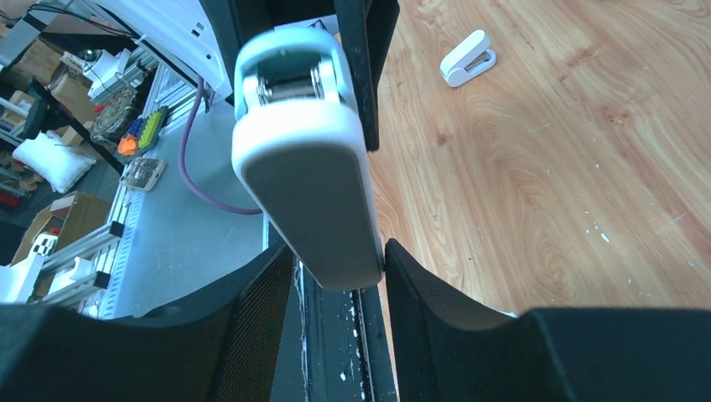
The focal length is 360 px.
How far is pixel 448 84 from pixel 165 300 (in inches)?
20.52

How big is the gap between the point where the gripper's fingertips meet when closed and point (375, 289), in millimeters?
253

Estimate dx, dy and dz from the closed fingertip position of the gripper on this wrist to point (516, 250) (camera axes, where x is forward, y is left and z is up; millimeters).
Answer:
(181, -156, -28)

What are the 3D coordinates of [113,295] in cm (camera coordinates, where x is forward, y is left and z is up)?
(64.1, 42.8, -17.3)

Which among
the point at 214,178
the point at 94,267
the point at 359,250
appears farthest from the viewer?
the point at 94,267

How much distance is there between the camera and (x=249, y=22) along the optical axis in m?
0.107

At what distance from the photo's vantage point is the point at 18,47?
0.657 m

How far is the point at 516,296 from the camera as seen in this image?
0.313 meters

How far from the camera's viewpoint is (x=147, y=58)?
44.87 inches

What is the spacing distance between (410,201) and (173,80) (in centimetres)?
87.0

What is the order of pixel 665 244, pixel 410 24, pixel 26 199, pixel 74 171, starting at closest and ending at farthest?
1. pixel 665 244
2. pixel 410 24
3. pixel 74 171
4. pixel 26 199

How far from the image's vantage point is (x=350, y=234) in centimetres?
10.8

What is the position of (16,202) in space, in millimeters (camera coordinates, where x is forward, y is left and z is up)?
(3793, 3568, -36)

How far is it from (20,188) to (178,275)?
463.6cm

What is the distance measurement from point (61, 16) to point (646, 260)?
3.250 feet

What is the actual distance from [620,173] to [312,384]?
1.161 ft

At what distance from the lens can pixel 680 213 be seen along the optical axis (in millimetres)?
280

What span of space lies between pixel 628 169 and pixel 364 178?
1.085ft

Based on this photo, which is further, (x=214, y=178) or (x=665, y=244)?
(x=214, y=178)

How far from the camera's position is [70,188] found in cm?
327.3

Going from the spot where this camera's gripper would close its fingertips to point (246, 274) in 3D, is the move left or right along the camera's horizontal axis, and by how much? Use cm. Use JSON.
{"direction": "left", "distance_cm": 2.4}

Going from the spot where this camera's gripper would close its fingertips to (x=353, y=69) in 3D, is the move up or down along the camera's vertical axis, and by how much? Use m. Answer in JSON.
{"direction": "up", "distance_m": 0.056}

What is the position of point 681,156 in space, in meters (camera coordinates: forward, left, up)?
(0.298, -0.274, 0.036)

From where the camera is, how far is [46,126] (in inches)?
85.41

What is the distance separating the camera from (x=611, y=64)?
1.201 ft

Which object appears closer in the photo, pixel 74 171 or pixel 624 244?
pixel 624 244
